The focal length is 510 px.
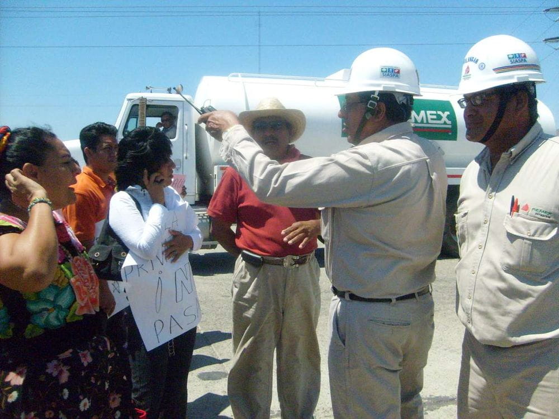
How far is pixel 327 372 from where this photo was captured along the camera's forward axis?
166 inches

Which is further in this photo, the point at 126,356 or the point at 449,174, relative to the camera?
the point at 449,174

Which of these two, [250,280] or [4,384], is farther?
[250,280]

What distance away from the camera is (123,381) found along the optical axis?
214 cm

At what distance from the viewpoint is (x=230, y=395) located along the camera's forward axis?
3098 mm

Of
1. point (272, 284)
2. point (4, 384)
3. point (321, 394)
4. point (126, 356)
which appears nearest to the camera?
point (4, 384)

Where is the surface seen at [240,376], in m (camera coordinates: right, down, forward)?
(-0.23, 1.01, 3.09)

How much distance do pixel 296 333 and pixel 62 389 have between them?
5.02 ft

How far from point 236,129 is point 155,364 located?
1.30m

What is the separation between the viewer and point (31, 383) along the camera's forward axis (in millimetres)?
1810

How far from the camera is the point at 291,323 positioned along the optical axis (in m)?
3.09

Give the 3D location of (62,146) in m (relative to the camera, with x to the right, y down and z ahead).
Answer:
(-0.91, -0.27, 2.15)

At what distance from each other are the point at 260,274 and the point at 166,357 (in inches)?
28.8

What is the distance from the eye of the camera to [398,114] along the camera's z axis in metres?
2.10

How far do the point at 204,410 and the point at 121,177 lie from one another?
5.88ft

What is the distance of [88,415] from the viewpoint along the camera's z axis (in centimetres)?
193

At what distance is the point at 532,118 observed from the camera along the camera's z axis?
1.97 m

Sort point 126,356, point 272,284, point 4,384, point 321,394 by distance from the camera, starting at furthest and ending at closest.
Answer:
point 321,394, point 272,284, point 126,356, point 4,384

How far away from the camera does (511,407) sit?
6.18 ft

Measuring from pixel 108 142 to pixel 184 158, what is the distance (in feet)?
15.1

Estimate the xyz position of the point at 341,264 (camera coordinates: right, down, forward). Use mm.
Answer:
(246, 217, 2021)

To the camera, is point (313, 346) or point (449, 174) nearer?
point (313, 346)

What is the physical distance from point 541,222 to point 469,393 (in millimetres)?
766
